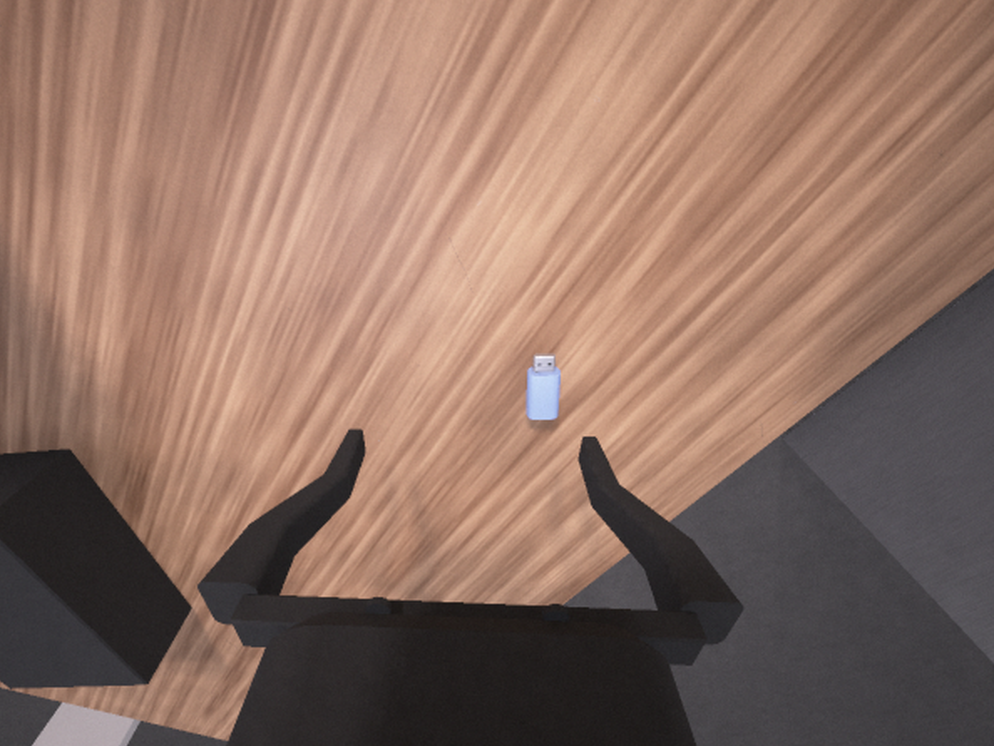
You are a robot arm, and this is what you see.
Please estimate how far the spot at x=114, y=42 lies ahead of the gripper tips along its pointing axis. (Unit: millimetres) 37
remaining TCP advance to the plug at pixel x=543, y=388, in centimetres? 2.9
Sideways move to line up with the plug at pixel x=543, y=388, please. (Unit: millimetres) 27 to the right
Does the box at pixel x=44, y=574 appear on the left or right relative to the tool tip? left
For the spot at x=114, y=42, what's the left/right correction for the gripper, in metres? 0.100 to the left
